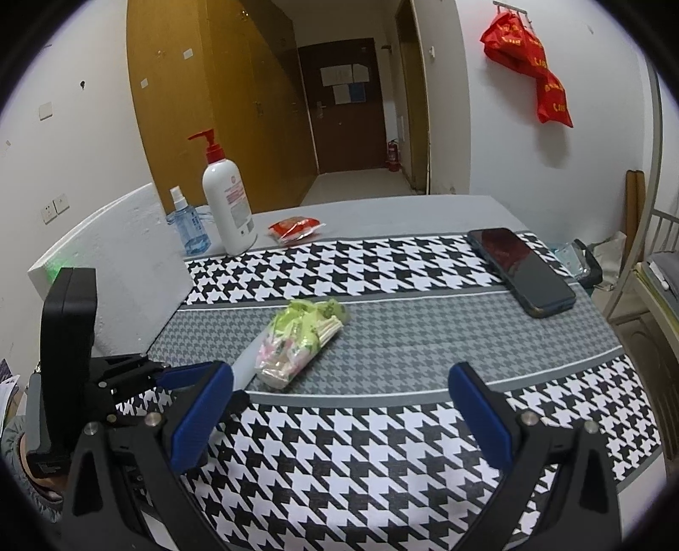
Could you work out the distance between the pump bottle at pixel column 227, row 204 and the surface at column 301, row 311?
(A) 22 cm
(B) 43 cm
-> A
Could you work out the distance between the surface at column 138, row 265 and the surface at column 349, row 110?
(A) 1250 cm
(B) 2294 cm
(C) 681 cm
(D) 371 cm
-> D
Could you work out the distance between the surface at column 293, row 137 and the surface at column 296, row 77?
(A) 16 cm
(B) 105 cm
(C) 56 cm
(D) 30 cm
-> B
